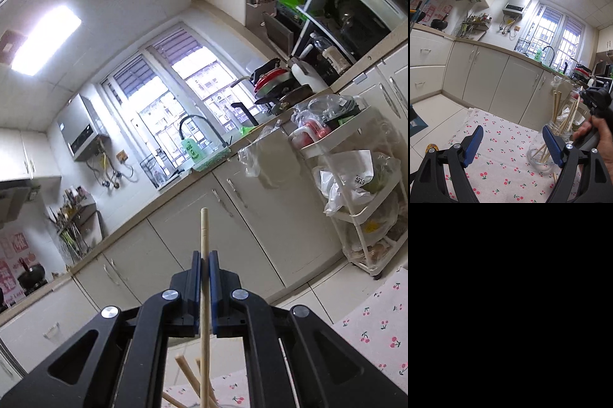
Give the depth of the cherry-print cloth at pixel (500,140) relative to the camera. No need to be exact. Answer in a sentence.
The cherry-print cloth at pixel (500,140) sits about 10 in away.
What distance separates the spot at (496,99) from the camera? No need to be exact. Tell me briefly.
Around 41 in.
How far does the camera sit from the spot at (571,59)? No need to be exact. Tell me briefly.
50 in or so.
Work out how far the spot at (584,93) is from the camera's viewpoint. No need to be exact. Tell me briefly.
Approximately 9 in.
